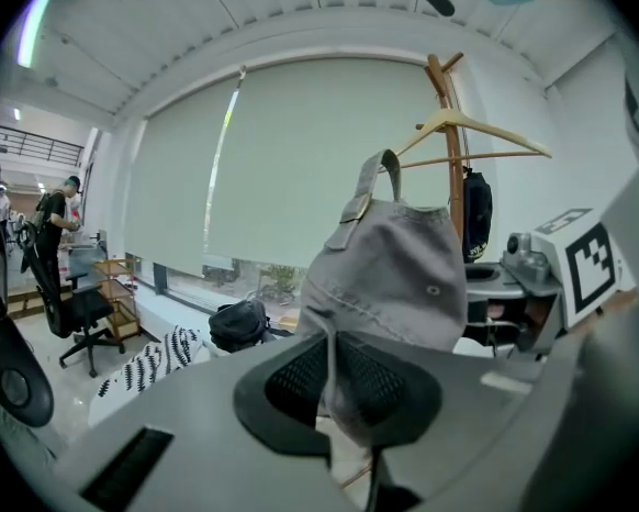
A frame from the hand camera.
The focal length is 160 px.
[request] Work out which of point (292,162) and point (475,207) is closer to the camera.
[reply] Closer: point (475,207)
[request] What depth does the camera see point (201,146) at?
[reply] Roughly 108.2 cm.
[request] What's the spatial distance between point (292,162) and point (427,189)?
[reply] ~84.0 cm
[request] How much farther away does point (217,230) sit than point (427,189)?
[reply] 28.5 cm more distance.
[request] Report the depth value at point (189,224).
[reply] Depth: 116.1 cm.
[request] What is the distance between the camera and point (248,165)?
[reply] It's about 100.7 cm away.
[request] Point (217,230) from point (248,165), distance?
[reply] My estimate is 51.4 cm.
